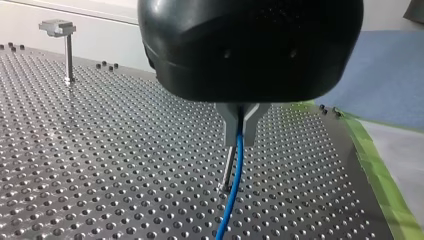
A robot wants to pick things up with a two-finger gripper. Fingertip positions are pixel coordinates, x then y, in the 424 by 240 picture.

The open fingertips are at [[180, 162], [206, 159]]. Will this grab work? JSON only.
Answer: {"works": false, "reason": "misses"}

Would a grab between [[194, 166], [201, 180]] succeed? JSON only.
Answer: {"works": false, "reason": "misses"}

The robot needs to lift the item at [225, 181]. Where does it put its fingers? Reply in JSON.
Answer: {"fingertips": [[223, 165], [231, 178]]}

